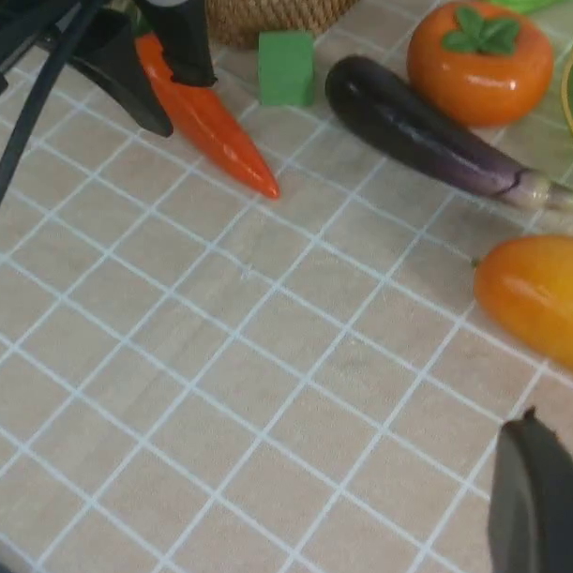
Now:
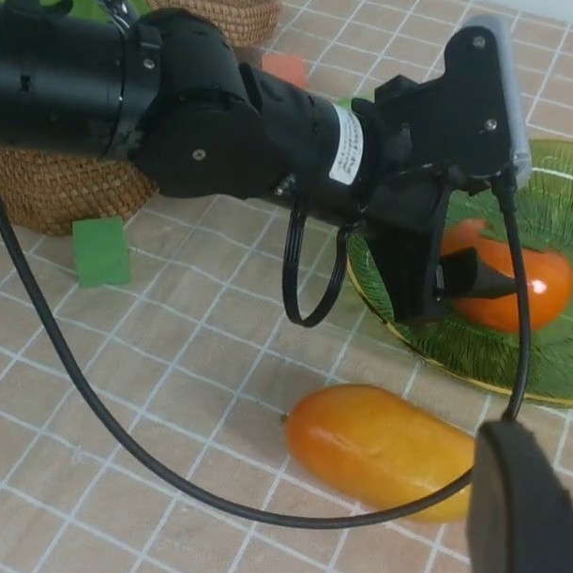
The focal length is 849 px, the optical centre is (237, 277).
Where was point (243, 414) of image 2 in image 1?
[425, 255]
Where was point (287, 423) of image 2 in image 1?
[478, 269]
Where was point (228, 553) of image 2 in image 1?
[395, 391]
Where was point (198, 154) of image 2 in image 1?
moved
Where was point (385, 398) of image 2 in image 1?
out of view
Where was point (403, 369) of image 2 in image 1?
out of view
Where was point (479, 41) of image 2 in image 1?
moved
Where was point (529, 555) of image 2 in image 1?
on the gripper
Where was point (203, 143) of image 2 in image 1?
moved
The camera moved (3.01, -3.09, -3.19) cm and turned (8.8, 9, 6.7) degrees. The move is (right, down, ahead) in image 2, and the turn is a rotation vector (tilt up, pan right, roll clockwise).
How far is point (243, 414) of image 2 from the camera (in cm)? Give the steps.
Same point in image 1: (425, 255)
Lens distortion: small
Corrected for the turn = (425, 255) rotated by (-8.8, -9, -6.7) degrees = (293, 371)
Disparity in x = 293 - 243 = 50 px
Pixels from centre = 293 - 237 = 56 px
Depth = (focal length * move right - pixels from centre * move ahead) / disparity = (849 * 3.01 - 56 * (-3.19)) / 50 = (2555.49 - (-178.64)) / 50 = 2734.13 / 50 = 54.7 cm
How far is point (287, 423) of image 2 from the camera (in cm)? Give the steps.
Same point in image 1: (478, 269)
Lens distortion: small
Corrected for the turn = (478, 269) rotated by (-8.8, -9, -6.7) degrees = (345, 379)
Disparity in x = 345 - 287 = 58 px
Pixels from centre = 345 - 237 = 108 px
Depth = (focal length * move right - pixels from centre * move ahead) / disparity = (849 * 3.01 - 108 * (-3.19)) / 58 = (2555.49 - (-344.52)) / 58 = 2900.01 / 58 = 50.0 cm
